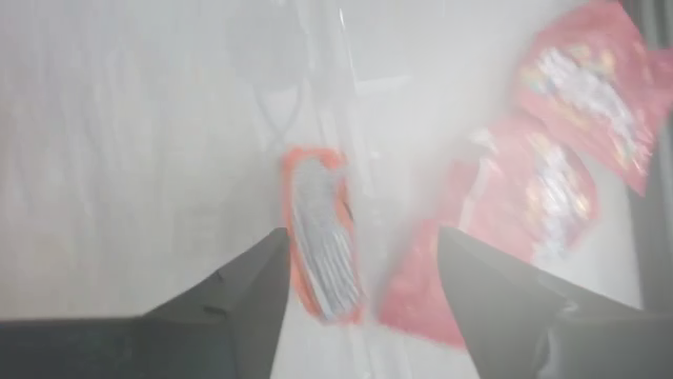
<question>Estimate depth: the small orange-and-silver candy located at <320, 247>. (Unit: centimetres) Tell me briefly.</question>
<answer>I'd say 13.7 centimeters.</answer>
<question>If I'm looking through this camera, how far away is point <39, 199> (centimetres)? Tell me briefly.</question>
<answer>The camera is 13.6 centimeters from point <39, 199>.</answer>
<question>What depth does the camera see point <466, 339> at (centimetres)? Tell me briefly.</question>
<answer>I'd say 8.9 centimeters.</answer>
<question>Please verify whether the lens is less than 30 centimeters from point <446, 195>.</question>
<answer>Yes.</answer>
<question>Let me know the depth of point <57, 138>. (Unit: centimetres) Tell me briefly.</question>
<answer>13.6 centimeters from the camera.</answer>
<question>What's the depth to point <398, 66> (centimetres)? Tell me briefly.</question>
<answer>Close to 15.8 centimeters.</answer>
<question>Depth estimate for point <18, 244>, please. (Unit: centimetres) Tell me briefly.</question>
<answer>About 13.5 centimeters.</answer>
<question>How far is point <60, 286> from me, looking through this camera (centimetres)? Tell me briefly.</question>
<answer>About 13.8 centimeters from the camera.</answer>
